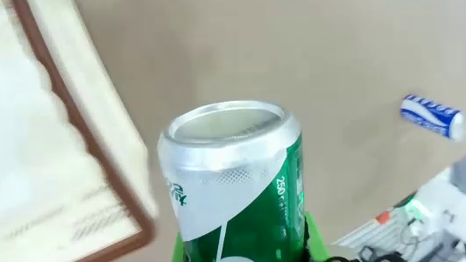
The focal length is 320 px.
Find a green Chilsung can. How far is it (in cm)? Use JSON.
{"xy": [231, 155], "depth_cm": 9.3}
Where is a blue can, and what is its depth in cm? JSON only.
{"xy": [444, 120], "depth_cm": 43.9}
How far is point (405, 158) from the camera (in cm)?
58.3
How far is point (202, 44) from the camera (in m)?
0.410
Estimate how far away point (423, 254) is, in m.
0.974
